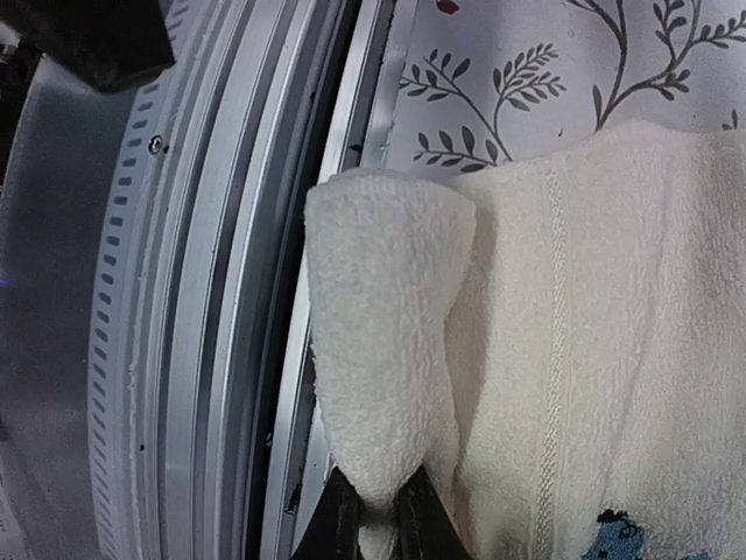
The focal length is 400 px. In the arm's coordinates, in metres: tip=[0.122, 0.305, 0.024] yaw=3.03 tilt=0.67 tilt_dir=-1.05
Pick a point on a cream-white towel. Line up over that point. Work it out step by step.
Cream-white towel: at (589, 384)
Where the gripper would land: (380, 480)
Error right in the picture ≈ 0.050 m
Error up in the picture ≈ 0.026 m
Picture right, in the arm's axes = (cos(yaw), sin(yaw)) = (cos(3.03), sin(3.03)) = (-0.994, 0.111)
Picture up, in the arm's axes = (-sin(yaw), cos(yaw)) = (-0.111, -0.994)
Move = error right * picture right + error up * picture up = 0.050 * (-0.994, 0.111) + 0.026 * (-0.111, -0.994) = (-0.053, -0.020) m
Target = tip + move = (0.122, 0.305) + (-0.053, -0.020) = (0.069, 0.285) m
Length of the move = sqrt((-0.053)^2 + (-0.020)^2) = 0.057 m
Lined up already (within 0.02 m)? 0.057 >= 0.02, so no
